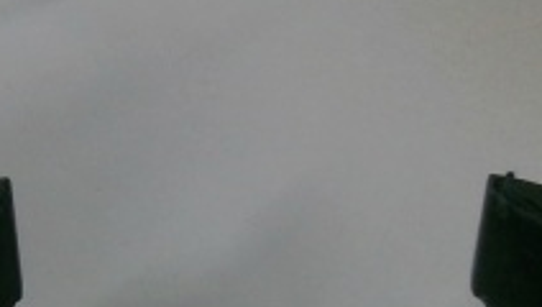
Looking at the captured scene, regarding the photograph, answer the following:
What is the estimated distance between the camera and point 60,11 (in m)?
0.190

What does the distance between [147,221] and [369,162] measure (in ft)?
0.235

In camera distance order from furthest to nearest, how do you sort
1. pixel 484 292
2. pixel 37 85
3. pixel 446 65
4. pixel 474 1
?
pixel 474 1 → pixel 446 65 → pixel 37 85 → pixel 484 292

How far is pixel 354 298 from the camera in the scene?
0.147m

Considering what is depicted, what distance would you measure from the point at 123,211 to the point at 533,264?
0.099m

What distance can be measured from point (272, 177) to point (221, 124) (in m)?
0.024

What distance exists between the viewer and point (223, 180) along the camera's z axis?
161mm

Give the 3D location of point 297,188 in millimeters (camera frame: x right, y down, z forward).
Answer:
(7, 10, 165)

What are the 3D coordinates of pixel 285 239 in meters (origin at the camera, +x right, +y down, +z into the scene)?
(0.003, 0.024, 0.154)

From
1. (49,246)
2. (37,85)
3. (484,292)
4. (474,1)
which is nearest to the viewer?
(484,292)

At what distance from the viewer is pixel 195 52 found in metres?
0.191

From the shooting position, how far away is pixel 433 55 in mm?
216

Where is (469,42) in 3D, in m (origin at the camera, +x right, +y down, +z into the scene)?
(0.074, -0.042, 0.225)

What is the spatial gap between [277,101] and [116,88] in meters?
0.053

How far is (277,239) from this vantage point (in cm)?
15.3

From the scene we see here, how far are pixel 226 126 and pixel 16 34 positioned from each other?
0.079m

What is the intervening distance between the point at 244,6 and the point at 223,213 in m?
0.092

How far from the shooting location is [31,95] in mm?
165

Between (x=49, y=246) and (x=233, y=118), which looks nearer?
(x=49, y=246)

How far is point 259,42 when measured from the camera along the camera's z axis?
20.1cm

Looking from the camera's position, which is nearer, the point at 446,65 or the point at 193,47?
the point at 193,47

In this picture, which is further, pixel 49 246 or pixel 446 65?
pixel 446 65

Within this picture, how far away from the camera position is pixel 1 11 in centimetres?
18.4
